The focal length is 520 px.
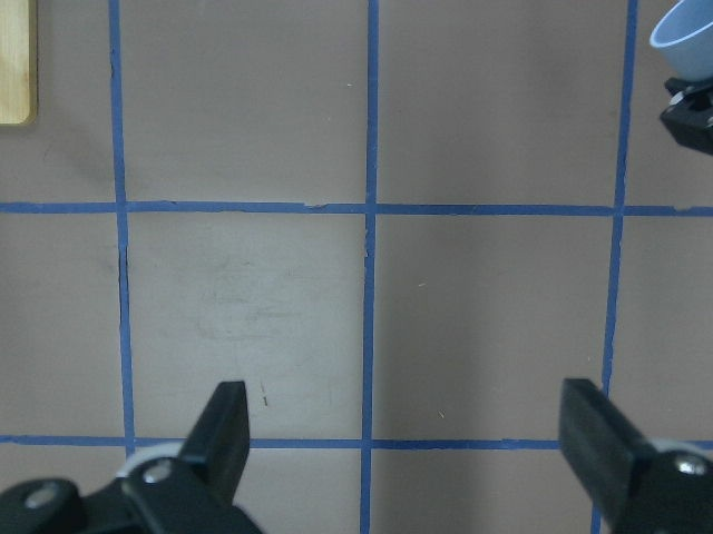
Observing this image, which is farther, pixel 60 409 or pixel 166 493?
pixel 60 409

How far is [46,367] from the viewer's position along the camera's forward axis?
1.686 feet

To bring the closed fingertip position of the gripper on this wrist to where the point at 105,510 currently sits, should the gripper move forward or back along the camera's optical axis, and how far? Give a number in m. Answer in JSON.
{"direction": "back", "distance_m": 0.062}

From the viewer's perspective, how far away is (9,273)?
1.650 feet

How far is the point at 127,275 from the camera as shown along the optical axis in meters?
0.50

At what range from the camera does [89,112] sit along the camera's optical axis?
48.6 centimetres

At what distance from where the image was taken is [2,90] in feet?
1.57

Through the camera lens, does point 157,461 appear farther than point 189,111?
No

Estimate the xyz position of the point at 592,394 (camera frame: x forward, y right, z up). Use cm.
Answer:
(13.1, 5.7, -3.3)

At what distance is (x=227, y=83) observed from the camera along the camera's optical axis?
1.588 ft

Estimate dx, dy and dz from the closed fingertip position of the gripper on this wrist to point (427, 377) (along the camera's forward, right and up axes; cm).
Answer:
(35.8, 5.0, -7.3)

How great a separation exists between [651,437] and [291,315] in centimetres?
38.4

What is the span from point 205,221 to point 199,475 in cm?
41.7

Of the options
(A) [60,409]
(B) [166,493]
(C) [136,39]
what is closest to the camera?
(B) [166,493]

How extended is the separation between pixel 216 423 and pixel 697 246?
52.6cm

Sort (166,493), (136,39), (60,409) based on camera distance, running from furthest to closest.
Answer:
(60,409) → (136,39) → (166,493)

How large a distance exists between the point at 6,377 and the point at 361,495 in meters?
0.37

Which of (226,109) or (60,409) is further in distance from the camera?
(60,409)

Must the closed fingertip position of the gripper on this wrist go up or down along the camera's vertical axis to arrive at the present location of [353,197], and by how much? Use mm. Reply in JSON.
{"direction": "up", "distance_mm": 103}

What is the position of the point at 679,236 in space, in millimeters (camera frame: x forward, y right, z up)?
(502, 303, 28)

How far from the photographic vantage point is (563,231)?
50.1cm

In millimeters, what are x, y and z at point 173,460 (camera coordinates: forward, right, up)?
(105, -39, -39)

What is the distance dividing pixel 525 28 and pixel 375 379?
36.2 cm

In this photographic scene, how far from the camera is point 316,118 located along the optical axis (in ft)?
1.60

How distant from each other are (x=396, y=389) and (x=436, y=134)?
25.2cm

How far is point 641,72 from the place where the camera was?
485mm

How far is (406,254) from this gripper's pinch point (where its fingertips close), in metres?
0.35
